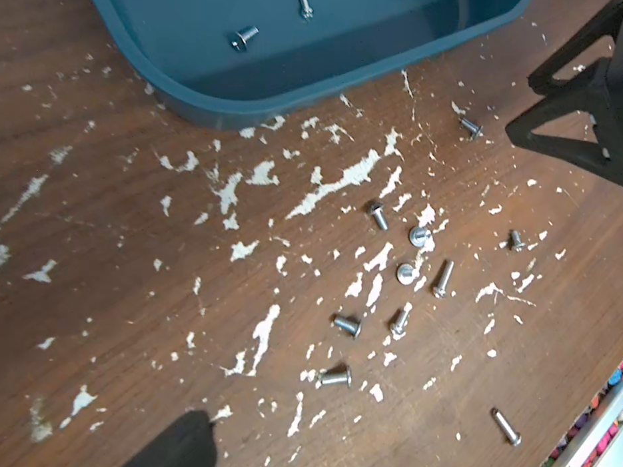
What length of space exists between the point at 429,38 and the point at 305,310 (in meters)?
0.19

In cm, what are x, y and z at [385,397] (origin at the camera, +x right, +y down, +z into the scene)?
(4.5, 8.9, 27.0)

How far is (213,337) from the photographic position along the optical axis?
254 mm

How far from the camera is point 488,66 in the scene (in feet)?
1.01

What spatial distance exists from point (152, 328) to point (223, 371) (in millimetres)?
39

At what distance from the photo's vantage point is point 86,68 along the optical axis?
25.3 cm

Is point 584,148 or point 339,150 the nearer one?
point 584,148

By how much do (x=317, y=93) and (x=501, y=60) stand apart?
188 mm

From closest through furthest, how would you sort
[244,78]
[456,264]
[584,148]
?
1. [584,148]
2. [244,78]
3. [456,264]

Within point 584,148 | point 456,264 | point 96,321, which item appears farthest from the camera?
point 456,264

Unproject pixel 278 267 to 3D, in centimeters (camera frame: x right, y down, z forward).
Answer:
(-1.5, 1.6, 26.4)

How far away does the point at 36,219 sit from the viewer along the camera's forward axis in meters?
0.24

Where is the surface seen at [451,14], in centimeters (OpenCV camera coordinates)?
(10.1, -15.0, 30.1)

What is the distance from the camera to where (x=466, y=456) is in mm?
277

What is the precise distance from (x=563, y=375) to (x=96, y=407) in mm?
277

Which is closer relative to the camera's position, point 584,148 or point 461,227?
point 584,148

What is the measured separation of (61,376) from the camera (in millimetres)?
241

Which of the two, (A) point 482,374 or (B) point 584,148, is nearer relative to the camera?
(B) point 584,148

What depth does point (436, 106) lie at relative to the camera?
0.968 feet

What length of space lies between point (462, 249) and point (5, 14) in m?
0.27

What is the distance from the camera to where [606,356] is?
1.010 ft

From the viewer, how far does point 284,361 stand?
10.24 inches

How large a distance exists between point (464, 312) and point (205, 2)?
0.771 feet
